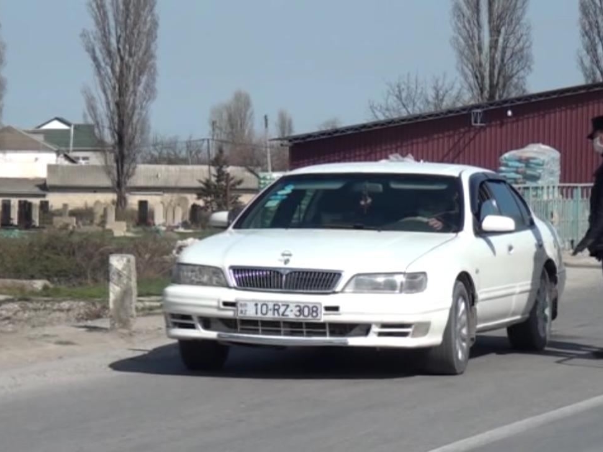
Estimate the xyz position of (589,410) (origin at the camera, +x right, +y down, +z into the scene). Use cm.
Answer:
(187, 120, 870)

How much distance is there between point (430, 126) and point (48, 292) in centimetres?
2525

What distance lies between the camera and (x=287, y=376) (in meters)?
10.2

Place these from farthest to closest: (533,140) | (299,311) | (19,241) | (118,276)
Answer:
1. (533,140)
2. (19,241)
3. (118,276)
4. (299,311)

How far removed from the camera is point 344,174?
11.1 meters

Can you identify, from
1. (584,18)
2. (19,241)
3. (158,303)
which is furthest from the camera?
(584,18)

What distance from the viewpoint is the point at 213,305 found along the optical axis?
9643 mm

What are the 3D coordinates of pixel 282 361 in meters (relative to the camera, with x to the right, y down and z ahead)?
(-0.16, 1.11, 11.10)

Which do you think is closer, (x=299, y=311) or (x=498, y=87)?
(x=299, y=311)

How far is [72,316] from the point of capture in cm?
1578

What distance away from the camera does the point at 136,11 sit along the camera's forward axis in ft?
190

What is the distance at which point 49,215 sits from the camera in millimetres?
57971

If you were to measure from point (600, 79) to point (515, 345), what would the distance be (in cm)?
4396

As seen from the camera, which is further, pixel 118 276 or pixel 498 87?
pixel 498 87

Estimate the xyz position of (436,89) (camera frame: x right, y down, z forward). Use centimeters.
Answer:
(760, -769, 7584)

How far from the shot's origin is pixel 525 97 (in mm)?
42027

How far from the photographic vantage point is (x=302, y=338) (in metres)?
9.46

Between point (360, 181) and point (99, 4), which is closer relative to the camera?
point (360, 181)

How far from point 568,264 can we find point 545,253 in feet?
45.6

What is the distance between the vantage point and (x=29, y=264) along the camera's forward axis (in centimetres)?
2454

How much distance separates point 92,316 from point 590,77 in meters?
42.3

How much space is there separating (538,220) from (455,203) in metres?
2.25

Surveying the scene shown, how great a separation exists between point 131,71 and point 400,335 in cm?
4986
